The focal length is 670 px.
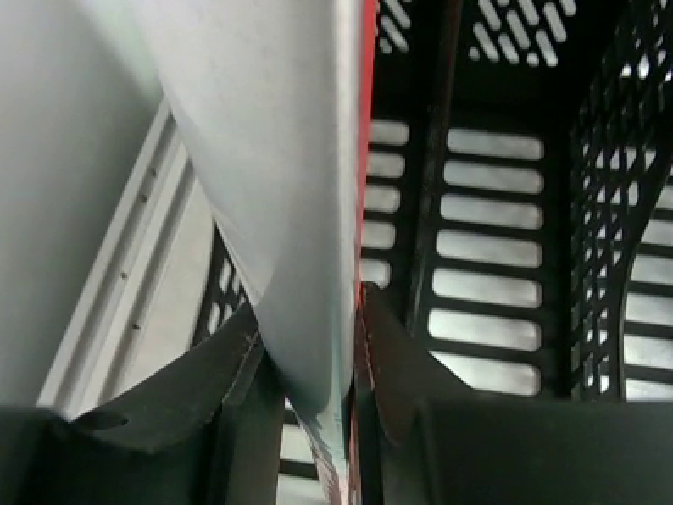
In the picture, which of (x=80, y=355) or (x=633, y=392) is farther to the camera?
(x=80, y=355)

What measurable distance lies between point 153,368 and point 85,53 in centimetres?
22.1

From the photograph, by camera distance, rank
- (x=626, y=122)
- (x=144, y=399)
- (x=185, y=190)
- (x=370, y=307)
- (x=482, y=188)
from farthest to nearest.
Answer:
(x=185, y=190) > (x=482, y=188) > (x=626, y=122) > (x=370, y=307) > (x=144, y=399)

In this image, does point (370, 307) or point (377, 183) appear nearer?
point (370, 307)

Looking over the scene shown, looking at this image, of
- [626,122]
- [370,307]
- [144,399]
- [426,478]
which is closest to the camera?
[426,478]

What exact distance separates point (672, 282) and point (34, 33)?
39.0 centimetres

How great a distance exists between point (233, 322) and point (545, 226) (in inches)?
11.64

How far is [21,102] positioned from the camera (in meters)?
0.382

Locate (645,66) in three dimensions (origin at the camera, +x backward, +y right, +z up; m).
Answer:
(-0.303, 0.144, 0.087)

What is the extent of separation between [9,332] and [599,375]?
0.327 metres

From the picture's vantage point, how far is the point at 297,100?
0.061 metres

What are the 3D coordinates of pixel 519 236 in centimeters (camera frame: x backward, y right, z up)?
(-37.4, 10.4, 0.9)

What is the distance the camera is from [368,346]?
0.104 m

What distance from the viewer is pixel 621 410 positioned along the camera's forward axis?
0.110 feet

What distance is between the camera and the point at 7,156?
37.7cm

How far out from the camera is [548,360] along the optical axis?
0.343 m

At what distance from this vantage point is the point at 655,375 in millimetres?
334

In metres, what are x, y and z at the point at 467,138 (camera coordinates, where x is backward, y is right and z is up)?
(-0.408, 0.081, 0.071)

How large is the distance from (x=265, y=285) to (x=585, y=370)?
10.70 inches

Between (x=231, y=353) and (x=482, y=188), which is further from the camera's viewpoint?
(x=482, y=188)

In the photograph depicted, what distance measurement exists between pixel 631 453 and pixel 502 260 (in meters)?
0.346

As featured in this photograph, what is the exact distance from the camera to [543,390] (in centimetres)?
33.6

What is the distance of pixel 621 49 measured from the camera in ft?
1.085
